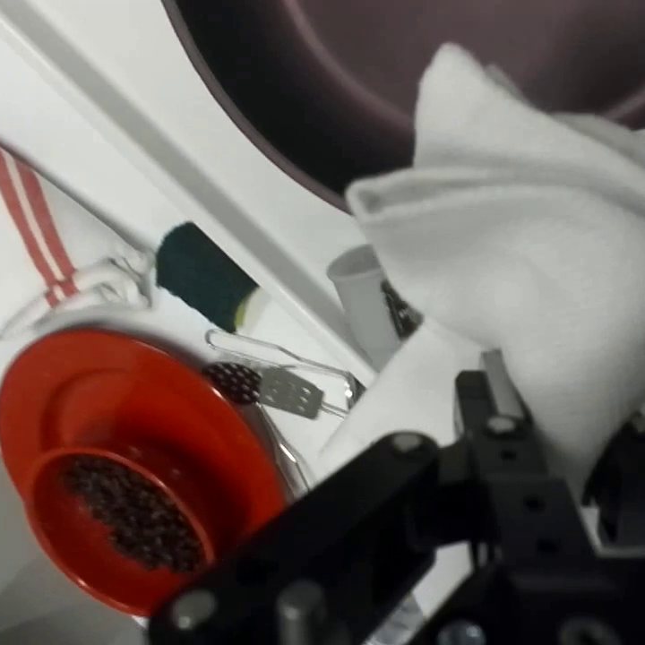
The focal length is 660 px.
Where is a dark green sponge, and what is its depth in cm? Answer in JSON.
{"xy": [203, 276], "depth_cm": 42.4}
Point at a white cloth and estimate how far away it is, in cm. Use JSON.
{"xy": [28, 261], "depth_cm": 43.0}
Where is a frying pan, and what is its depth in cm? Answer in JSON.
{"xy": [311, 65], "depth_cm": 35.5}
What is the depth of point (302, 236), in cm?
41.0
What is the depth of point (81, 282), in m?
0.428
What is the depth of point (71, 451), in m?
0.458
